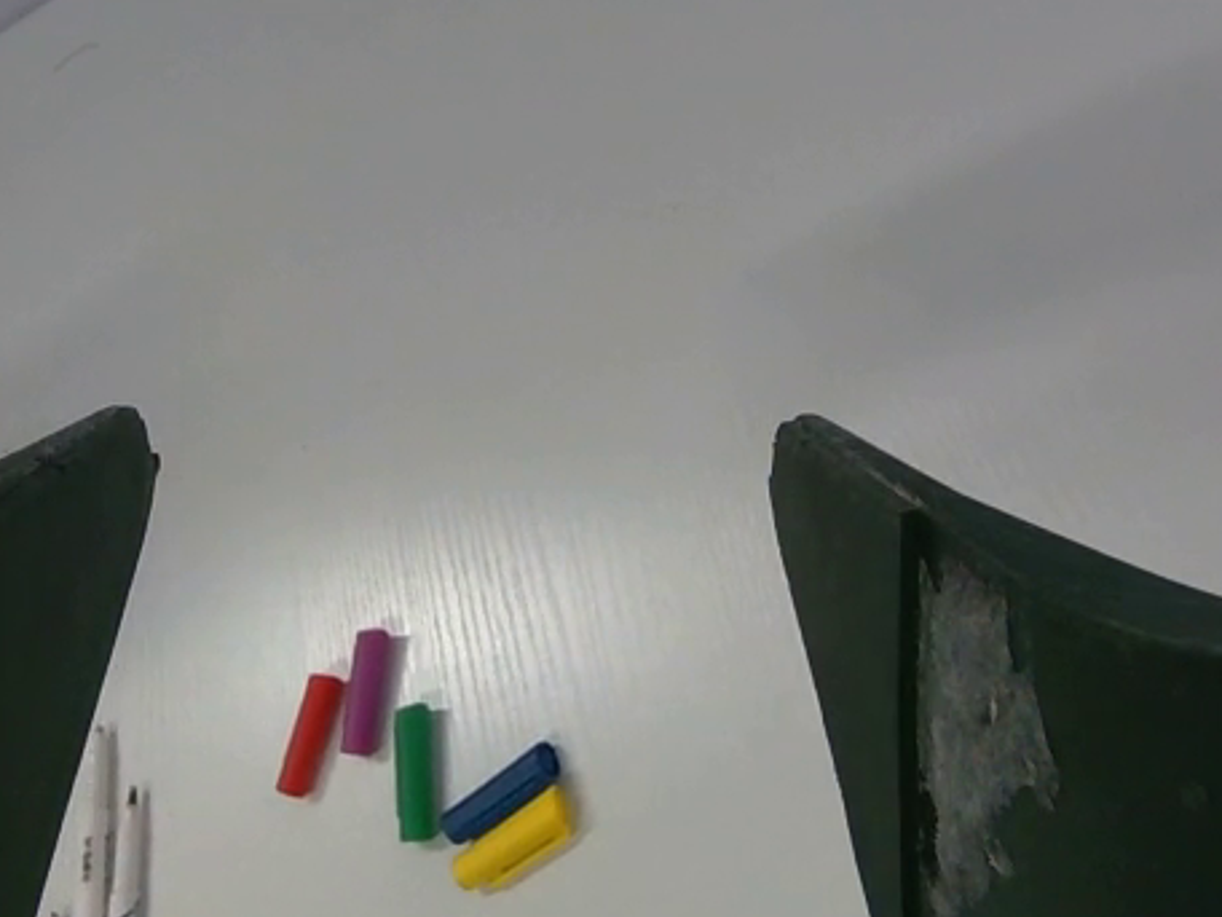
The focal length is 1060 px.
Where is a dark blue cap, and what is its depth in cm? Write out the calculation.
Pixel: (537, 768)
Edges: (448, 837), (556, 754)
Apparent size = sqrt((556 - 448)^2 + (837 - 754)^2) = 136 px
Real size: about 4.3 cm
Distance from the camera = focal length * real size / apparent size = 1060 * 4.3 / 136 = 33.5 cm
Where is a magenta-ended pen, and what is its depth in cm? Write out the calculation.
Pixel: (368, 677)
Edges: (360, 753), (377, 628)
Apparent size = sqrt((377 - 360)^2 + (753 - 628)^2) = 126 px
Real size: about 4.1 cm
Distance from the camera = focal length * real size / apparent size = 1060 * 4.1 / 126 = 34.5 cm
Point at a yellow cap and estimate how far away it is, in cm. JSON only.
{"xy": [542, 824], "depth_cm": 31.5}
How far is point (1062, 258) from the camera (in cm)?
32.0
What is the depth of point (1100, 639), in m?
0.068
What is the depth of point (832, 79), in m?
0.381
